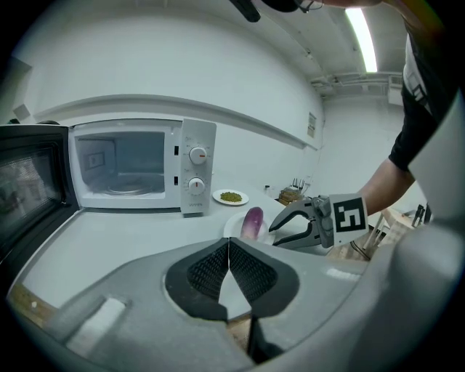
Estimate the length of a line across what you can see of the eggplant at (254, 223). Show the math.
Actual size ≈ 4.3 cm
Endpoints: (244, 220), (261, 225)
Size in the image = sqrt((261 - 244)^2 + (225 - 220)^2) = 18 px
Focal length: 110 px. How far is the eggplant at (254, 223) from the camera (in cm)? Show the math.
Depth = focal length * actual size / size in the image = 110 * 4.3 / 18 = 26.3 cm
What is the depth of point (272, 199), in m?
0.52
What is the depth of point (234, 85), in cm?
110.8
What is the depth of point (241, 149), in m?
1.59
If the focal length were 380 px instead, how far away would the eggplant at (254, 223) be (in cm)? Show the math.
Depth = focal length * actual size / size in the image = 380 * 4.3 / 18 = 90.8 cm
